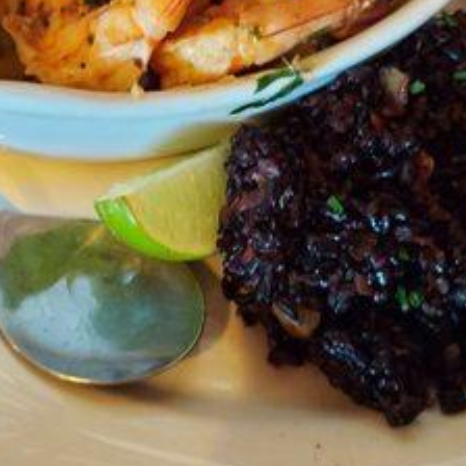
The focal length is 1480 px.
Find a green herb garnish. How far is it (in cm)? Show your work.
Location: (269, 82)
Endpoints: (229, 113), (296, 69)
Apparent size = √((296 − 229)² + (113 − 69)²) = 80 px
Real size ≈ 1.8 cm
Distance from the camera = focal length × real size ÷ apparent size = 1480 × 1.8 ÷ 80 = 33.3 cm
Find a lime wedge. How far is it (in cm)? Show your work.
Location: (169, 206)
Endpoints: (113, 234), (225, 182)
Apparent size = √((225 − 113)² + (234 − 182)²) = 123 px
Real size ≈ 2.9 cm
Distance from the camera = focal length × real size ÷ apparent size = 1480 × 2.9 ÷ 123 = 34.9 cm
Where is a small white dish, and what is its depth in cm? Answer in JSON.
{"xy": [59, 119], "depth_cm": 33.5}
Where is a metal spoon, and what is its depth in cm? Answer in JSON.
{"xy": [69, 281], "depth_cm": 34.2}
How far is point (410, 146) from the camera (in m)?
0.336
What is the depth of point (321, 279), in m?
0.328
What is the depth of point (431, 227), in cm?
32.8
